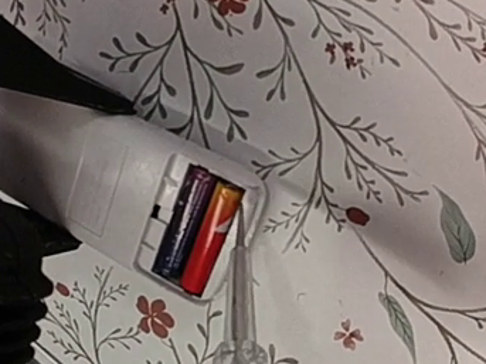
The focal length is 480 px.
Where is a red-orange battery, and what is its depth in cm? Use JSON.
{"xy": [225, 200], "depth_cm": 16.6}
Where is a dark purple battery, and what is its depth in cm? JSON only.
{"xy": [194, 197], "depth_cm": 16.6}
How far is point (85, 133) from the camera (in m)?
0.17
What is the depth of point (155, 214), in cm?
17.1
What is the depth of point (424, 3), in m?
0.14
